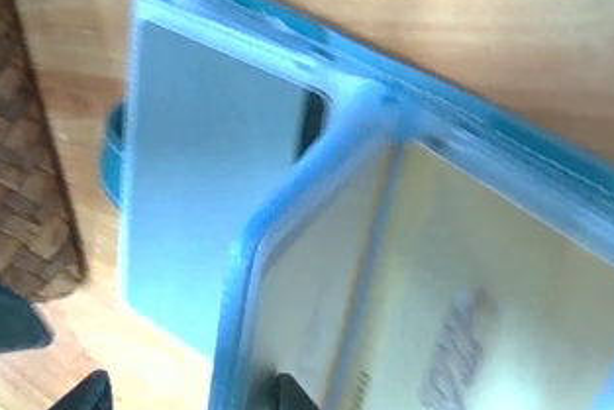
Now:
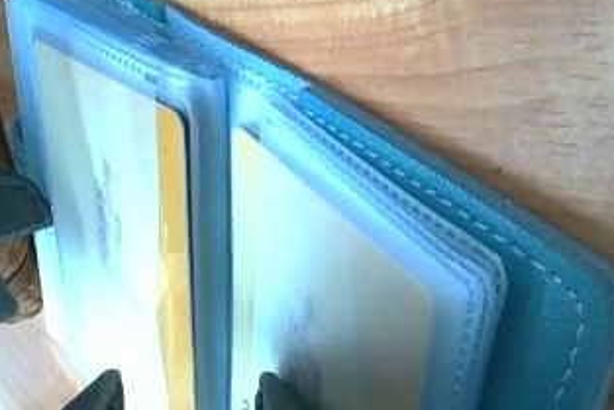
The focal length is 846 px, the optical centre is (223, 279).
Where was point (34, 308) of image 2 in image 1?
[73, 285]
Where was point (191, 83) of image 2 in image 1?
[367, 87]
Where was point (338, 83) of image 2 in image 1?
[510, 94]
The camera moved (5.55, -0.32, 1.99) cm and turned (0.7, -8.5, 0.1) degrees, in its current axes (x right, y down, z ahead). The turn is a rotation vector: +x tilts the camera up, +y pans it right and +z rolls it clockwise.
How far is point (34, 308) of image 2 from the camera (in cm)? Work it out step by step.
Match in image 1: (73, 285)
Lens distortion: small
Corrected for the turn = (73, 285) rotated by (-0.7, 8.5, -0.1) degrees = (200, 295)
Parallax in x = 200 - 34 = 166 px
Pixels from centre = 200 - 223 = -23 px
Depth = (focal length * move right - pixels from centre * move ahead) / parallax = (846 * 5.55 - (-23) * 1.99) / 166 = (4695.3 - (-45.77)) / 166 = 4741.07 / 166 = 28.6 cm
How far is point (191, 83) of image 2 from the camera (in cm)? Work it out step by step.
Match in image 1: (367, 87)
Lens distortion: small
Corrected for the turn = (367, 87) rotated by (-0.7, 8.5, -0.1) degrees = (500, 91)
Parallax in x = 500 - 191 = 309 px
Pixels from centre = 500 - 223 = 277 px
Depth = (focal length * move right - pixels from centre * move ahead) / parallax = (846 * 5.55 - 277 * 1.99) / 309 = (4695.3 - 551.23) / 309 = 4144.07 / 309 = 13.4 cm
